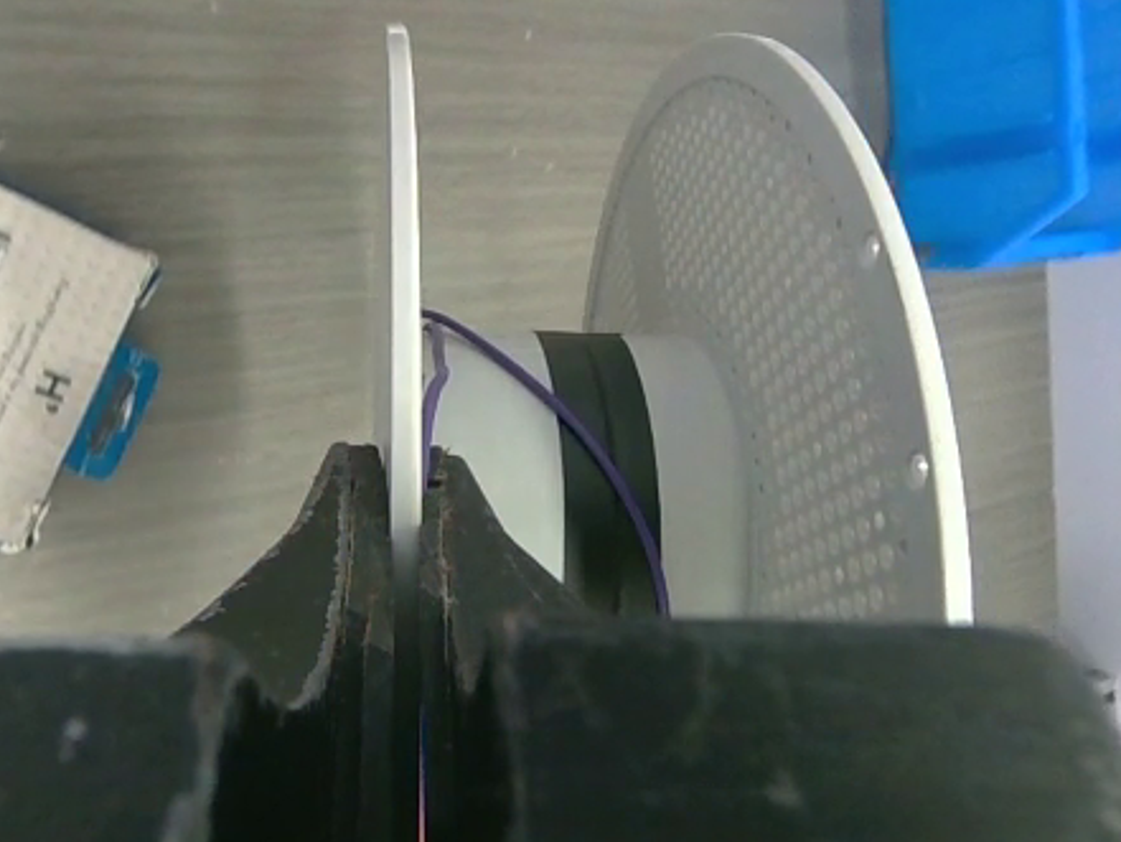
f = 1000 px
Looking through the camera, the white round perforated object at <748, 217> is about 177 mm away.
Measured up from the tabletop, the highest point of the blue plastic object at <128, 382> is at 18 mm.
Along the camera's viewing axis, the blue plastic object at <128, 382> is 376 mm out.
